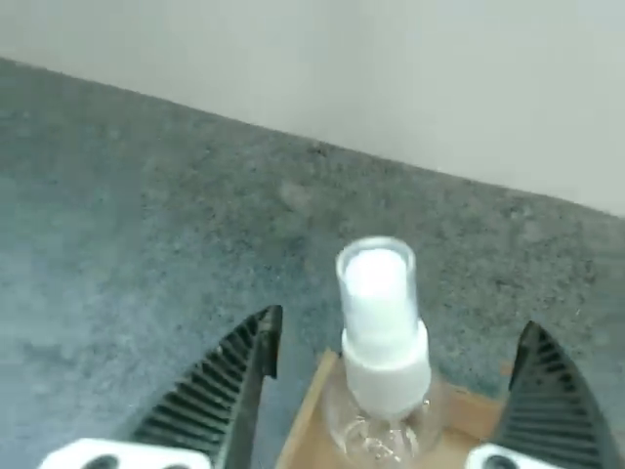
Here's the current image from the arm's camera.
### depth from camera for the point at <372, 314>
The depth is 10.2 centimeters.

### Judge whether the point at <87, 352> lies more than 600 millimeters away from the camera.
no

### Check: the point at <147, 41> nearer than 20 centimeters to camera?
no

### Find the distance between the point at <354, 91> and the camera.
The camera is 27.8 centimeters from the point at <354, 91>.

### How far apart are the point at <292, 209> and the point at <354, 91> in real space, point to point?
About 8.5 centimeters.

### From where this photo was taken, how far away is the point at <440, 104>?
Somewhere near 25.9 centimeters.

